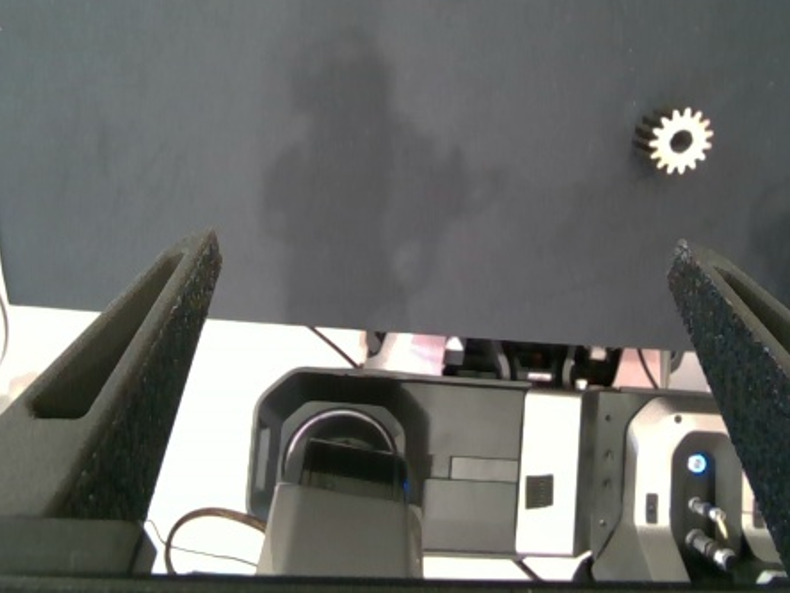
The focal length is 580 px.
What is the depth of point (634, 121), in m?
0.39
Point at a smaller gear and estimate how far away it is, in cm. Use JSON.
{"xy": [671, 136], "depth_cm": 37.9}
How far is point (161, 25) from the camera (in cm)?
35.2
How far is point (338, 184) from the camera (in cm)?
39.5
